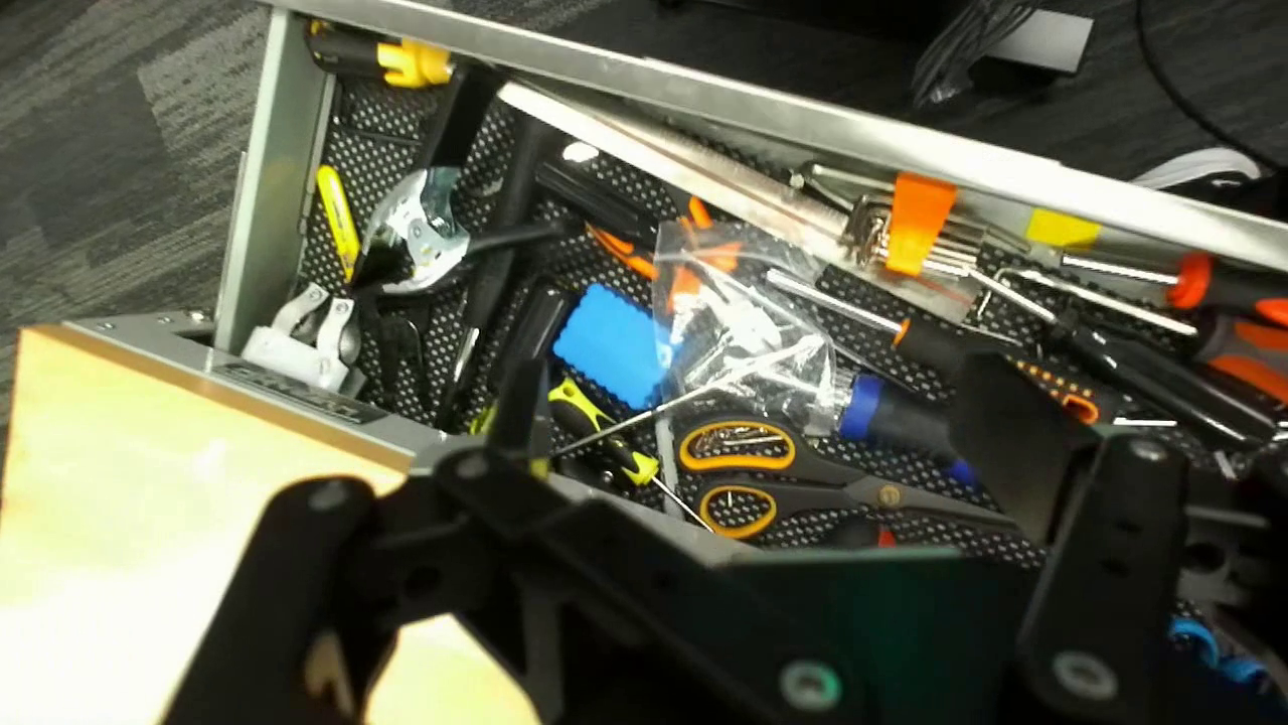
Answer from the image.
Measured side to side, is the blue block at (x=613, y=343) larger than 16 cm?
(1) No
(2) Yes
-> 1
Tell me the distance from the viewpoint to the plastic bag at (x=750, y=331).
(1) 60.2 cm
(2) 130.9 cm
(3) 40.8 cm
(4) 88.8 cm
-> 3
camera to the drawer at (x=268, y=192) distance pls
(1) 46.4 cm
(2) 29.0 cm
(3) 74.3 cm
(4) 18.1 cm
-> 1
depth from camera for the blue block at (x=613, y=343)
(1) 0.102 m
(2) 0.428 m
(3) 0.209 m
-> 2
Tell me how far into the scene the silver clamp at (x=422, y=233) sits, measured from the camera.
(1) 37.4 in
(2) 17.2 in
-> 2
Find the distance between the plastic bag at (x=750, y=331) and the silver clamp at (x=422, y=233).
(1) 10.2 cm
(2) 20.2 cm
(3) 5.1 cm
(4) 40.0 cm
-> 2
